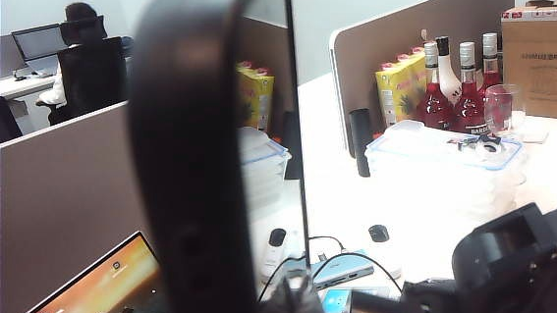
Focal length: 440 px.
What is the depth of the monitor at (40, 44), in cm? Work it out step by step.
Actual size ≈ 23.8 cm
Edges: (36, 27), (43, 57)
Size in pixels = √((43 - 36)² + (57 - 27)²) = 31 px
Depth = focal length × actual size / size in pixels = 440 × 23.8 / 31 = 337.8 cm
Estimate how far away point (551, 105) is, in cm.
120.8
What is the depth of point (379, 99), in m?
1.153
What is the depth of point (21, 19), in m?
3.978
